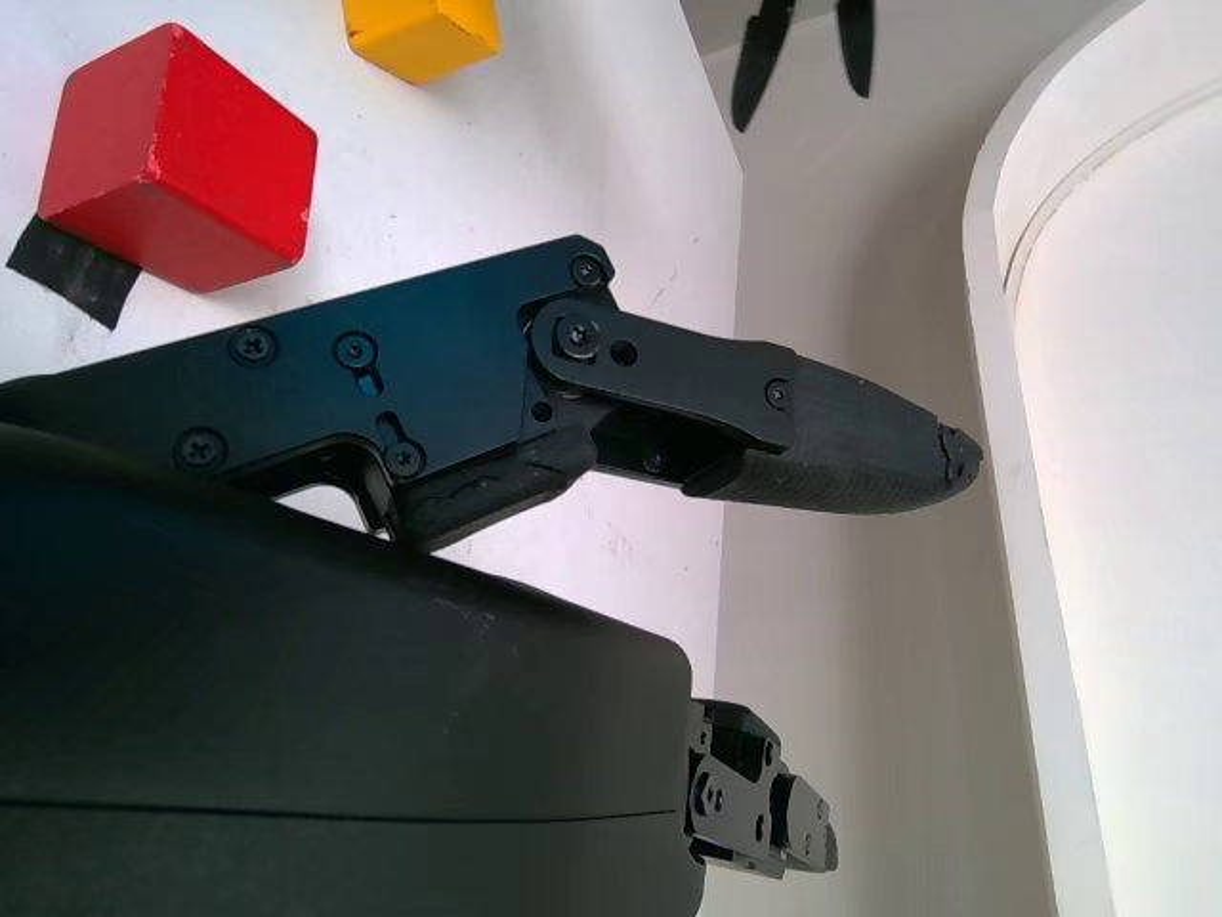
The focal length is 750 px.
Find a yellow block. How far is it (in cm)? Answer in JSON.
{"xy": [421, 35], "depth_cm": 32.1}
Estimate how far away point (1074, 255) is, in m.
0.905
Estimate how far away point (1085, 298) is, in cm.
86.6
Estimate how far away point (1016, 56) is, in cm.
101.7
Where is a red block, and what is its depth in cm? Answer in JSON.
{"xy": [180, 161], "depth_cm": 19.1}
